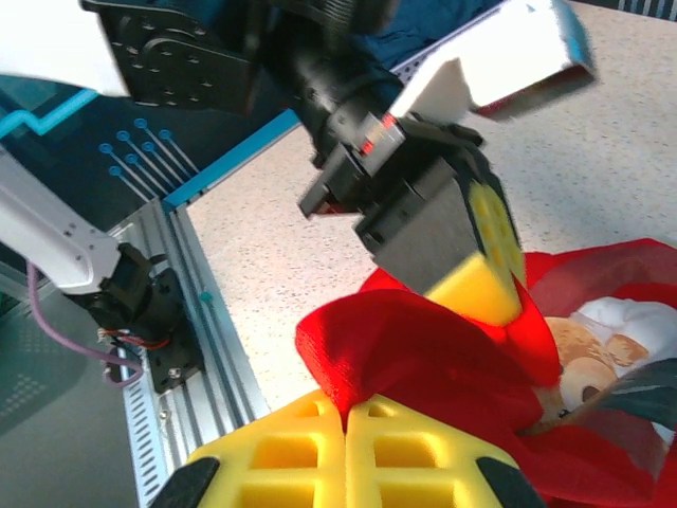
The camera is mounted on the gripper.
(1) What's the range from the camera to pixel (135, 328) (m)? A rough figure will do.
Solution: 0.51
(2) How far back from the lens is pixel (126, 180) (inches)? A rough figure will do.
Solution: 29
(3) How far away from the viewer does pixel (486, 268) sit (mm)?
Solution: 169
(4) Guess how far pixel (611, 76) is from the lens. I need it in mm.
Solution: 526
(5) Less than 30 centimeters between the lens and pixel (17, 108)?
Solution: No
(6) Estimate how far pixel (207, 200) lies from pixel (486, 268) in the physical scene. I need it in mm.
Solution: 630
